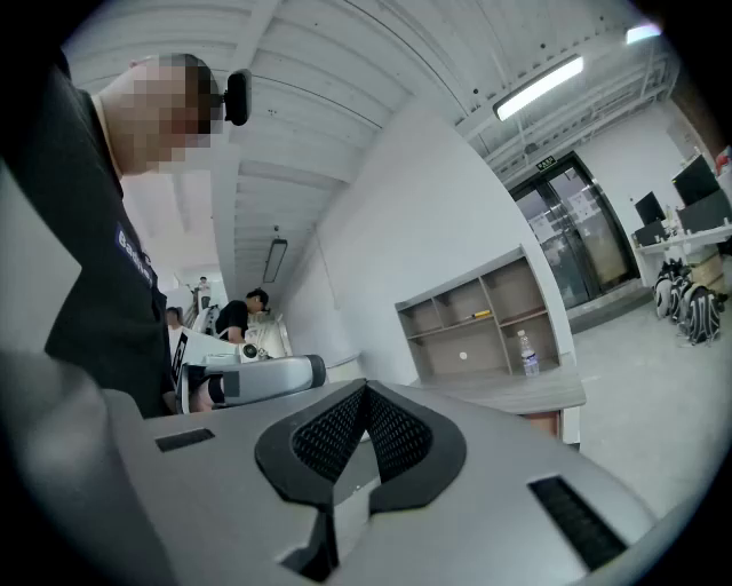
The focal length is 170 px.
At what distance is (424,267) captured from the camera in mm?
1122

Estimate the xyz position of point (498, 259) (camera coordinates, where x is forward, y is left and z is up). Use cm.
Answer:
(76.8, -66.3, 17.8)

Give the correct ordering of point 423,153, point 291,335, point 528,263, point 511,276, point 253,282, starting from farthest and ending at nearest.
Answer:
point 291,335 → point 253,282 → point 423,153 → point 511,276 → point 528,263

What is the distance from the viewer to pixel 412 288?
1.215 metres

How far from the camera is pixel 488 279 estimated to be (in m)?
0.819

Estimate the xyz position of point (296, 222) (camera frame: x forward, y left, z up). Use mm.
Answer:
(2077, 943, 926)

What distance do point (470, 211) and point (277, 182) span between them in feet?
5.631

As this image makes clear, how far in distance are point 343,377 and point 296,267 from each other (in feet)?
7.250

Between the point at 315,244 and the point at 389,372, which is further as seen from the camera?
the point at 315,244

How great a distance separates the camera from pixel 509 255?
0.699 meters

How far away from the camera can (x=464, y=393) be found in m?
0.727

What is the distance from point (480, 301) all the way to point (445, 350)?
409mm

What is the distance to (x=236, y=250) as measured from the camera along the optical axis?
80.96 inches

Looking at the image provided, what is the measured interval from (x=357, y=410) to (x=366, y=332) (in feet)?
5.226

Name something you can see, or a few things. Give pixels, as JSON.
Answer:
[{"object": "drawer", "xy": [559, 426]}]

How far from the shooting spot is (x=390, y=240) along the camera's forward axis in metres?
1.316

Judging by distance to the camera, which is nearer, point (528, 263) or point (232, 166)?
point (528, 263)

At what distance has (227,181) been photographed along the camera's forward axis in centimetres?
110.9
